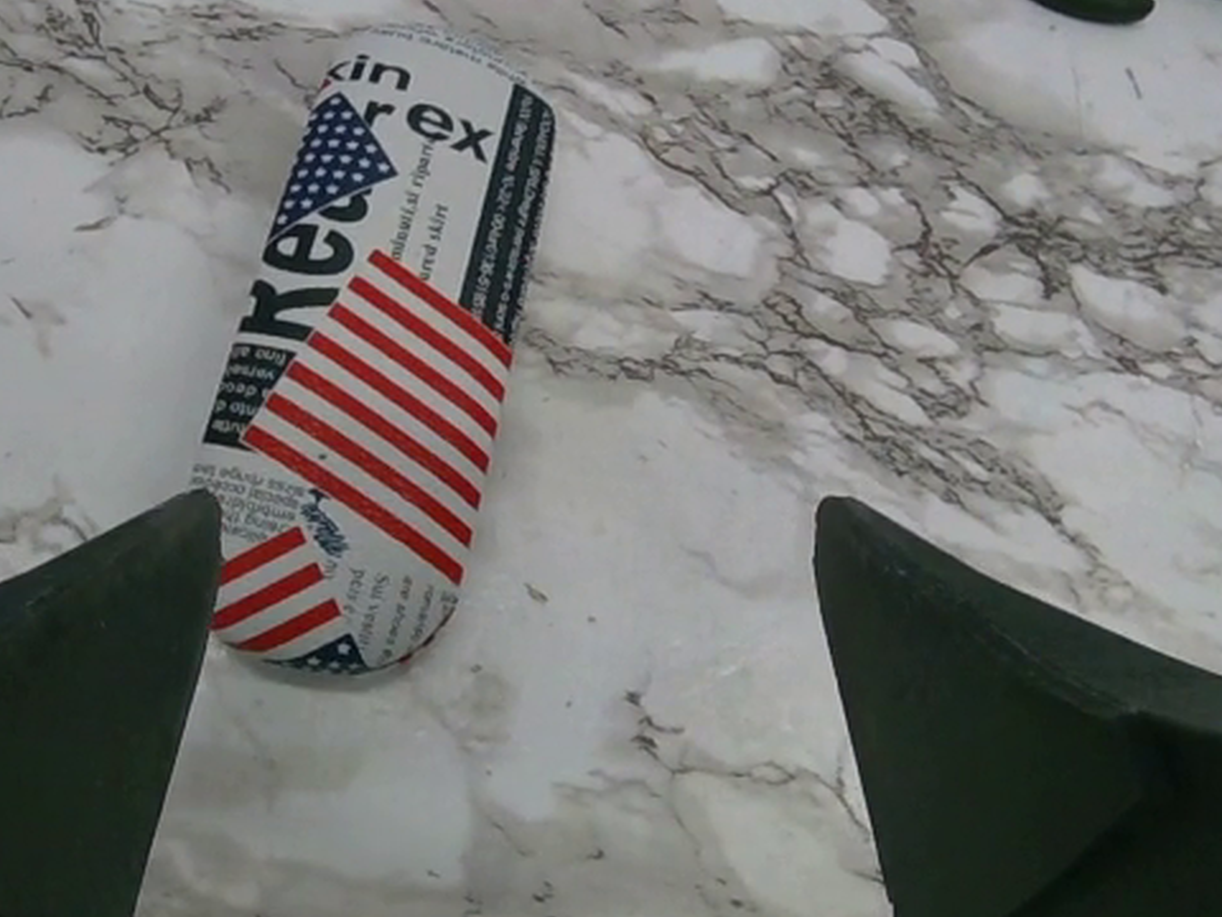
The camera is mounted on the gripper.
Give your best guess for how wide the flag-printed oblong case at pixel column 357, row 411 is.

0.058 metres

